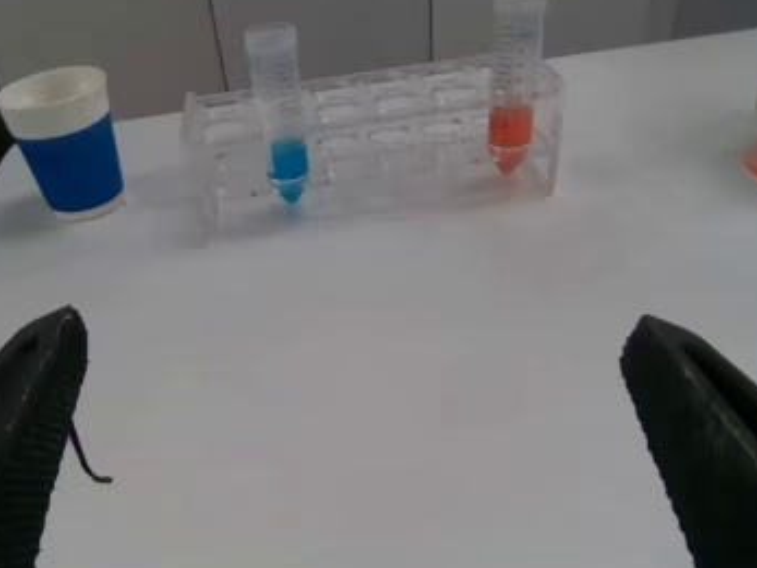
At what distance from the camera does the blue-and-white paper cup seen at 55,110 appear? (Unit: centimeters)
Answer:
46.5 centimeters
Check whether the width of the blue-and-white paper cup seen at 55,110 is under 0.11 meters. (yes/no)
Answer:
Yes
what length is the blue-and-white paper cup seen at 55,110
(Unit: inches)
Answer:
4.2 inches
